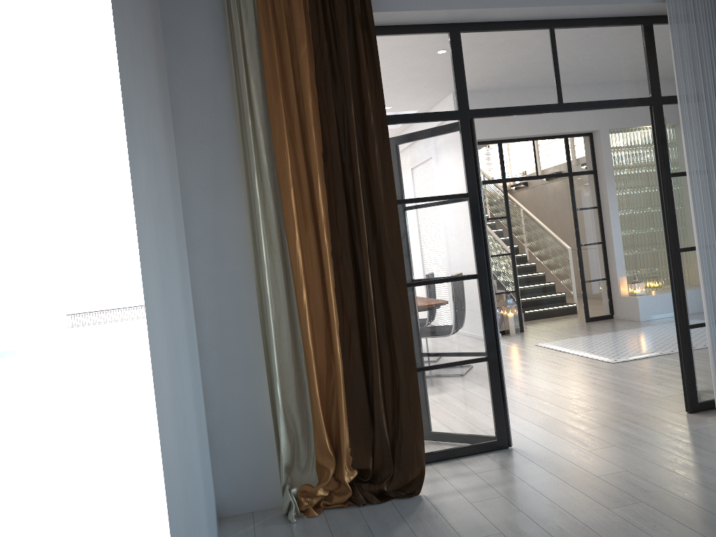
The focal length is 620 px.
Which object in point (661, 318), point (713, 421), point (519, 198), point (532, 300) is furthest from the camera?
point (519, 198)

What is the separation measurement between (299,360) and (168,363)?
5.24ft

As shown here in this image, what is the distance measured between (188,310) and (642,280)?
780cm

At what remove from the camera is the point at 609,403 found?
4651 mm

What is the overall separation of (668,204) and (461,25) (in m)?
1.84

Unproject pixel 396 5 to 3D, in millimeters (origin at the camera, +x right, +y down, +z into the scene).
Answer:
(222, -1441, 3617)

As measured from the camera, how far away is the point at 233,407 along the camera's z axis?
336cm

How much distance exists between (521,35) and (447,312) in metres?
1.86

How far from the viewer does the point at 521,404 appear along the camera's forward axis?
4894 millimetres

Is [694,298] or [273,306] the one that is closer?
[273,306]

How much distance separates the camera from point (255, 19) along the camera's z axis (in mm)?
3424

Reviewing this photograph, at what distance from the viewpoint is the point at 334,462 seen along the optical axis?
328cm

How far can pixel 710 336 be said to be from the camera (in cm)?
392

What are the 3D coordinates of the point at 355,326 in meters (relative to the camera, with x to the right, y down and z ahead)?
(-0.01, 0.41, 3.39)

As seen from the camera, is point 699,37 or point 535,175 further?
point 535,175

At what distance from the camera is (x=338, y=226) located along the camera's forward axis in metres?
3.41

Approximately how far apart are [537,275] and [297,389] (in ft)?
26.7

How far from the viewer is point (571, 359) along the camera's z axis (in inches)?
253

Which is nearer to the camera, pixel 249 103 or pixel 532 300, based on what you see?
pixel 249 103

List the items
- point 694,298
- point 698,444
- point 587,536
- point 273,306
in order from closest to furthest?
point 587,536, point 273,306, point 698,444, point 694,298

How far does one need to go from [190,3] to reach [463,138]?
1.78m

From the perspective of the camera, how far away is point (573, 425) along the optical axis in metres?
4.21

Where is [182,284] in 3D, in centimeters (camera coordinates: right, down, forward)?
(-77, 14, 273)
